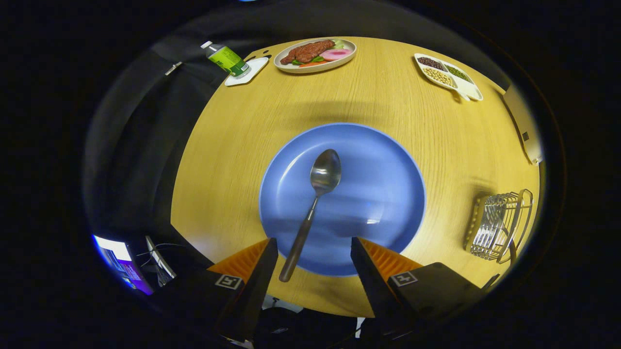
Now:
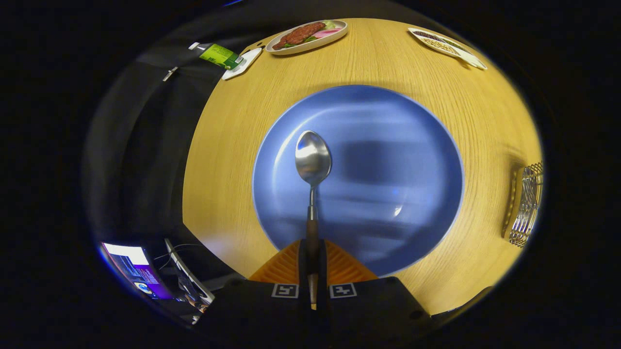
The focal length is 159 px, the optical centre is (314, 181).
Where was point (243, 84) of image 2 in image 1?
[247, 95]
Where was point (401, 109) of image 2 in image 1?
[386, 146]
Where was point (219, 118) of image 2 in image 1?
[220, 126]
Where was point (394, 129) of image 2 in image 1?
[378, 161]
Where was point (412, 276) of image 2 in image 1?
hidden
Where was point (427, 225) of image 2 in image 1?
[396, 235]
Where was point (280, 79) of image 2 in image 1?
[285, 99]
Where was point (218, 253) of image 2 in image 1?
[209, 254]
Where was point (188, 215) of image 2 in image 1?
[178, 216]
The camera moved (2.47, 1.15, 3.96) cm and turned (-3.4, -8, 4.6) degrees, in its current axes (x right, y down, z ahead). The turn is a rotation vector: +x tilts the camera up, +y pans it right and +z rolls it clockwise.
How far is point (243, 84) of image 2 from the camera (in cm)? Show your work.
In image 1: (247, 95)
Lens distortion: too large to triangulate
Depth by eye ≈ 26.7 cm
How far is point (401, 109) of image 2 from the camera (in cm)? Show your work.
In image 1: (386, 146)
Lens distortion: too large to triangulate
Depth by eye ≈ 12.1 cm
